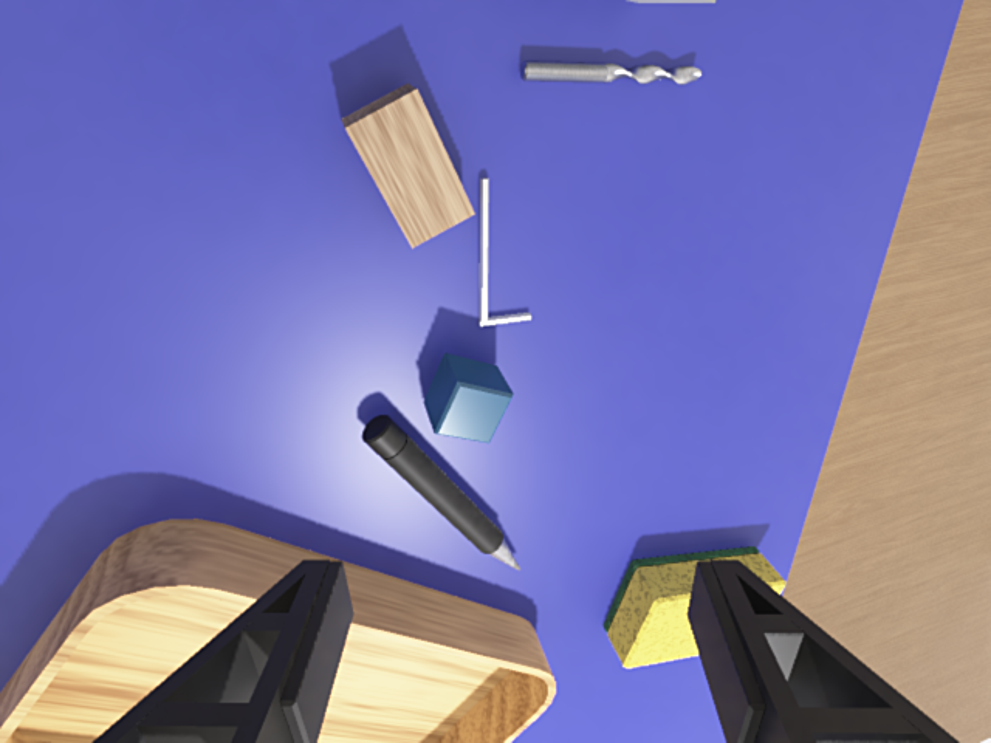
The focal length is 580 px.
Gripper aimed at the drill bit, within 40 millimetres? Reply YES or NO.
NO
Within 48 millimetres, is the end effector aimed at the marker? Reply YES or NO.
NO
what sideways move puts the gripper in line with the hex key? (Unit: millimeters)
Left: 13 millimetres
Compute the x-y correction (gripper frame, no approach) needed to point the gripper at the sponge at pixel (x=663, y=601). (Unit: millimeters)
Right: 98 millimetres, down: 222 millimetres
